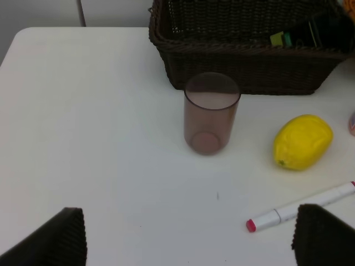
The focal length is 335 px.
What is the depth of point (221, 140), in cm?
43.5
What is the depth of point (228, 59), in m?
0.467
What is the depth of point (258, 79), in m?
0.502
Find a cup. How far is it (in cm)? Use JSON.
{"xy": [212, 114], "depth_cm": 38.2}
